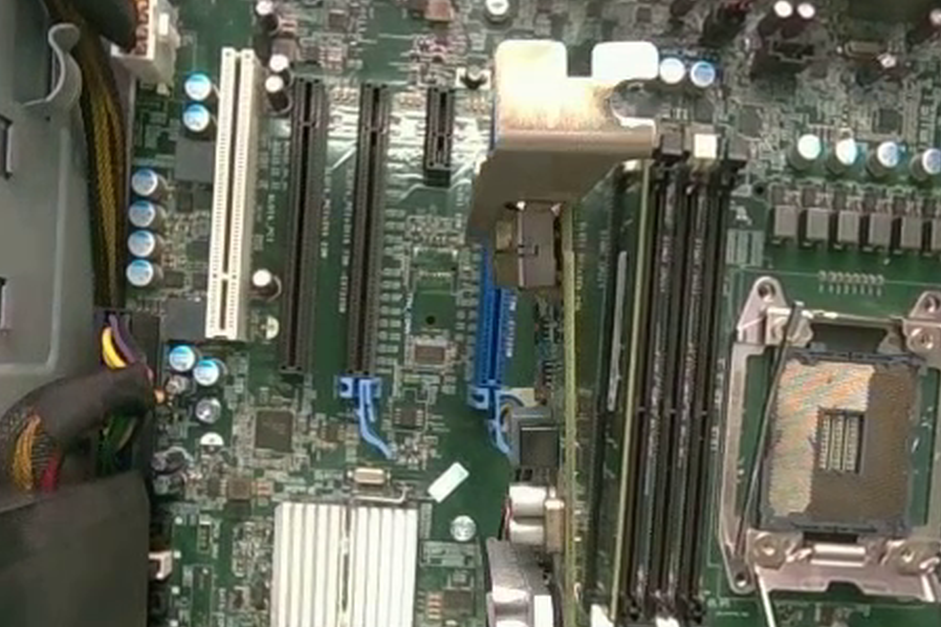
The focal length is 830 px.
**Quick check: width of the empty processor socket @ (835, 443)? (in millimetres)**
48 millimetres

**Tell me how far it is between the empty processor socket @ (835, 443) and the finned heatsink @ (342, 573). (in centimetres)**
16.5 centimetres

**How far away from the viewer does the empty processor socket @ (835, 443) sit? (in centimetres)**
27.0 centimetres

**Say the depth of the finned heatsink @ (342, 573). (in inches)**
10.2 inches

